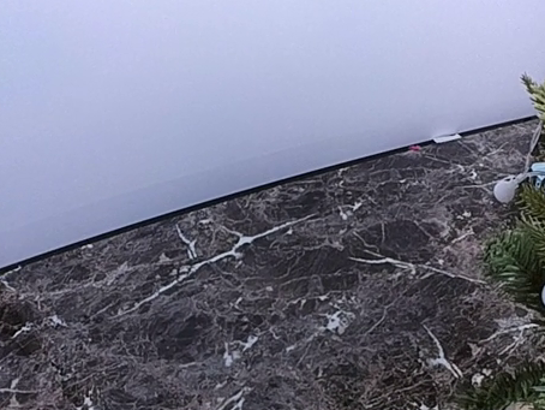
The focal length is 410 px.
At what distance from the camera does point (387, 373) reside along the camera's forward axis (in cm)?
36.2

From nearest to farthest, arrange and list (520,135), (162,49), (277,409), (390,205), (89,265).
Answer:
(277,409) → (162,49) → (89,265) → (390,205) → (520,135)

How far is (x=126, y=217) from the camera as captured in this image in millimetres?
568

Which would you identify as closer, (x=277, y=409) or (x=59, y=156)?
(x=277, y=409)

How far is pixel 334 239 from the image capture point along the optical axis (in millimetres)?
508

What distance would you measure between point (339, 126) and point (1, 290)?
54.6 cm

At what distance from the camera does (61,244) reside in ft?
1.797

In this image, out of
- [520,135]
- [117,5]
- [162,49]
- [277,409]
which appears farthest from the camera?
[520,135]

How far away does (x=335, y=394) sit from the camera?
35.0 centimetres

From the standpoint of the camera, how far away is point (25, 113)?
1.405 ft

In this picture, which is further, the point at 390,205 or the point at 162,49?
the point at 390,205

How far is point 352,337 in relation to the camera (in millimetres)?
398

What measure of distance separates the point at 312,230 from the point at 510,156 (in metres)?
0.409

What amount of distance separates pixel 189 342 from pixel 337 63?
41.6 cm

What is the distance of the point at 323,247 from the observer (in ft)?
1.638

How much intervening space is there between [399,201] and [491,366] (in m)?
0.270

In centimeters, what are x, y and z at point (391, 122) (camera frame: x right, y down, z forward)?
(19.9, -14.0, 66.2)

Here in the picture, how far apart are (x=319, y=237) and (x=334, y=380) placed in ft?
0.645

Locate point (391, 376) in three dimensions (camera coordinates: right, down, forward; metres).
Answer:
(0.114, 0.164, 0.360)

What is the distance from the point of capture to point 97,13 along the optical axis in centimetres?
40.1

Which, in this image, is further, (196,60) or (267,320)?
(196,60)

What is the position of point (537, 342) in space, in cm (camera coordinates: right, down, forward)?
(29.0, 14.6, 36.8)

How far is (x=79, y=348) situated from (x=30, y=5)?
0.379 m
